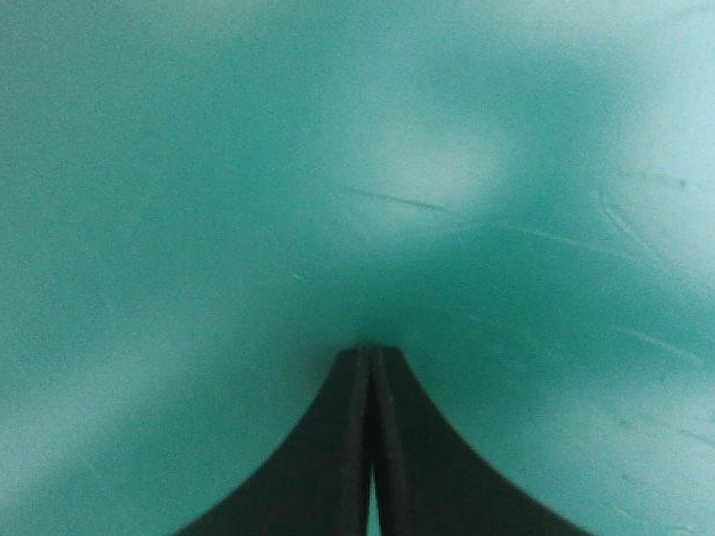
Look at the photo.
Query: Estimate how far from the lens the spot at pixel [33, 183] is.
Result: 12.9cm
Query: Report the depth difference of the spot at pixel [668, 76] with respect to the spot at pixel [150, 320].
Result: -4.3cm
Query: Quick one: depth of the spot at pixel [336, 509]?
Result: 6.7cm
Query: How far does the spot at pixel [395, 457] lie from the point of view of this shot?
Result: 8.0cm
